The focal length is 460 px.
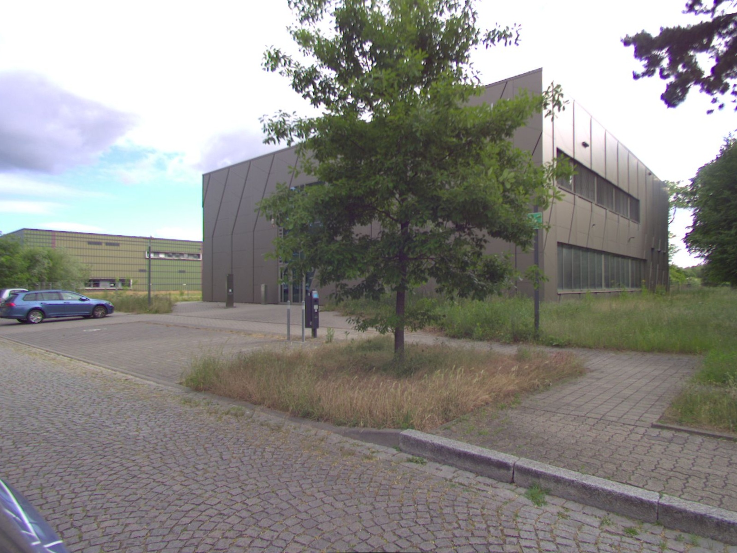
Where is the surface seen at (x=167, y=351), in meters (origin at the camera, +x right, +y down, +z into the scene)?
(-5.08, 1.84, 11.78)

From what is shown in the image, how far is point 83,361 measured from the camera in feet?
34.9

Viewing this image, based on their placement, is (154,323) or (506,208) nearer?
(506,208)

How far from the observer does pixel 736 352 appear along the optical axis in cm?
725

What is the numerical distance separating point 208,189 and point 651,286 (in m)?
34.8

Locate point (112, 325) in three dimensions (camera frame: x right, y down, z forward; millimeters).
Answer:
(-10814, 2013, 19708)

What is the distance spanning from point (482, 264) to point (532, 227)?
166 centimetres

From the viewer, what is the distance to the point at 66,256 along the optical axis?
6469 cm

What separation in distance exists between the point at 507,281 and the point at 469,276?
1013 millimetres

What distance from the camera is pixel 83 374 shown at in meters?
8.75

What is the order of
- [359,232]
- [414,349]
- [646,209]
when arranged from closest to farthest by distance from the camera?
[359,232] → [414,349] → [646,209]

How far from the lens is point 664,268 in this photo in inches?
1563

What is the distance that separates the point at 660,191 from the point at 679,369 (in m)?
36.7

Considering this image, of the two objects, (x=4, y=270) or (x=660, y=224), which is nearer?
(x=4, y=270)

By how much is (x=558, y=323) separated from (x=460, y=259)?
6308mm

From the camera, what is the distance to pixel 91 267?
79.5m

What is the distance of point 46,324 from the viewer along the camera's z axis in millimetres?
21145

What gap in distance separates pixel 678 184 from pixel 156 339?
8671cm

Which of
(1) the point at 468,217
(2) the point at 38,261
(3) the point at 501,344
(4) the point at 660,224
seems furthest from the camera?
(2) the point at 38,261

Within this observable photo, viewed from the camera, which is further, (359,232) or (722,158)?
(722,158)

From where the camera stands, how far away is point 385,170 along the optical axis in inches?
252

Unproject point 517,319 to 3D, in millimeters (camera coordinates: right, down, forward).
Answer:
(3766, 1055, 11531)

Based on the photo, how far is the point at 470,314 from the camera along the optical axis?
522 inches
